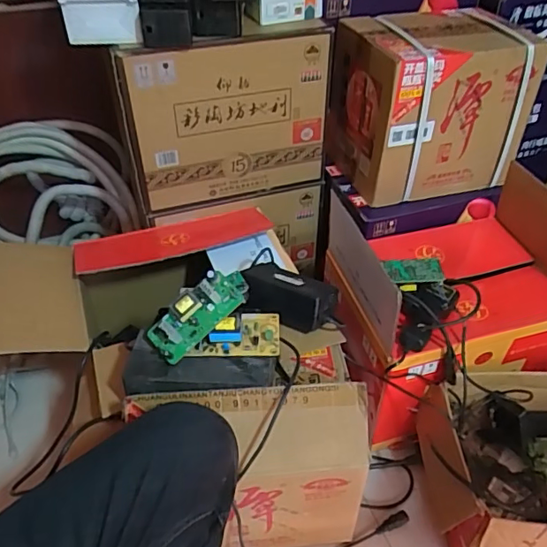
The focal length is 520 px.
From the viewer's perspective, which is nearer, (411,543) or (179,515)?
(179,515)

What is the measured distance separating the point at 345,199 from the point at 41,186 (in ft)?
2.553

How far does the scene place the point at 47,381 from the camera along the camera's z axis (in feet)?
3.660

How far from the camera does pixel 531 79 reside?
0.929 metres

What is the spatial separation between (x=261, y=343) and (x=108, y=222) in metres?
0.865

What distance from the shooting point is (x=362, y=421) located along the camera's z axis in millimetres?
666

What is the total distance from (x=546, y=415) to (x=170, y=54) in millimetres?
907

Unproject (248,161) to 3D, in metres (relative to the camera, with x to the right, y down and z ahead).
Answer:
(-0.049, -0.223, 1.042)

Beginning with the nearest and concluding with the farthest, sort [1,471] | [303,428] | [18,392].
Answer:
[303,428], [1,471], [18,392]

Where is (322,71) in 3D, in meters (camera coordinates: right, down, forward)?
(0.092, -0.376, 0.974)

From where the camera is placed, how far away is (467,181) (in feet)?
3.444

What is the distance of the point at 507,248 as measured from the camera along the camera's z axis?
1057 mm

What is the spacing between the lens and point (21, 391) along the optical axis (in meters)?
1.108

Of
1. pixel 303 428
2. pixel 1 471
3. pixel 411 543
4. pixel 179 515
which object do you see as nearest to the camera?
pixel 179 515

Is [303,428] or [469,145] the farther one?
[469,145]

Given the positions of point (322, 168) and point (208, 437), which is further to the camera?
point (322, 168)

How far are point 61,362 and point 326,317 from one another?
0.640 meters

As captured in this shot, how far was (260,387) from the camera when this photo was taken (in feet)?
2.159

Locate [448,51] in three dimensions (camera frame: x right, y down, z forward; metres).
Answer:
(0.290, -0.367, 0.863)

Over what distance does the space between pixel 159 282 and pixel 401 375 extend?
551mm

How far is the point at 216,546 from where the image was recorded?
56.5cm

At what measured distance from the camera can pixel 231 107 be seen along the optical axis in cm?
95.7

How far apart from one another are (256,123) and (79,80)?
1.541ft
